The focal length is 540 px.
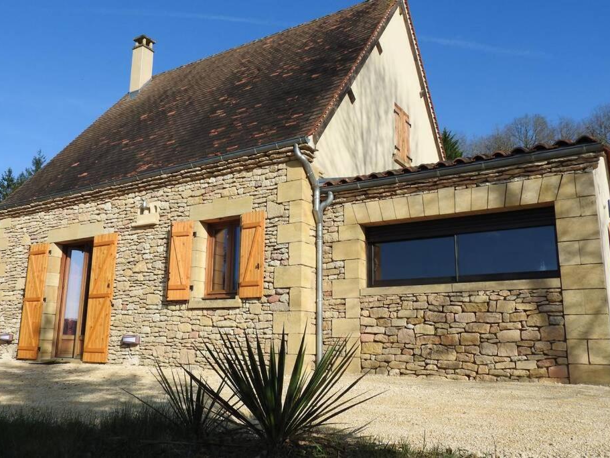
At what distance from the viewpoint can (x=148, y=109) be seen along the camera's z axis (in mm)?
12727

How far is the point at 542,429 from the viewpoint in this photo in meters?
4.12

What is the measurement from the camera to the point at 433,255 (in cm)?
759

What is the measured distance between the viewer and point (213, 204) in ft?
29.0

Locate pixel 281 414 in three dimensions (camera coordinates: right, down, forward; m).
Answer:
(-0.14, 1.14, 3.32)

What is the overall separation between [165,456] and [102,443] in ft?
1.79

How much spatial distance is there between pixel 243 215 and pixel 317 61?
12.2ft

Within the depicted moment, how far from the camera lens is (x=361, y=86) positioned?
10033 mm

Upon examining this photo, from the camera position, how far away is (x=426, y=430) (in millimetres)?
4146

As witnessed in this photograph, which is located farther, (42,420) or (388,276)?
(388,276)

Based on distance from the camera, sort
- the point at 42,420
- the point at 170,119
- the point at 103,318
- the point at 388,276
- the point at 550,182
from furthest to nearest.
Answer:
the point at 170,119, the point at 103,318, the point at 388,276, the point at 550,182, the point at 42,420

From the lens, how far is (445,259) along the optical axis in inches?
294

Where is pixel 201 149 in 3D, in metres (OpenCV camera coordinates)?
(-1.79, -1.38, 9.31)

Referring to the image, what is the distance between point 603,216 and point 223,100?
7.03m

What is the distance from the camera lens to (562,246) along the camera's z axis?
658 centimetres

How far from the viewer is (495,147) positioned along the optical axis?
95.4 feet

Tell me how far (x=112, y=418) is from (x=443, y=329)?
4.41 m

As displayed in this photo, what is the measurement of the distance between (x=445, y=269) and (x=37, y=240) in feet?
27.4

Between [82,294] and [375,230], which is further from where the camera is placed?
[82,294]

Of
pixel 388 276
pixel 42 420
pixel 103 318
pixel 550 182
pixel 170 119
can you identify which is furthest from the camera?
pixel 170 119

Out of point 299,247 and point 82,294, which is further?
point 82,294

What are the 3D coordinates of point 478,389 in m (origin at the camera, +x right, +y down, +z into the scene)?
(1.93, 1.78, 6.06)

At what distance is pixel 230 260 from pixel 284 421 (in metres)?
5.79
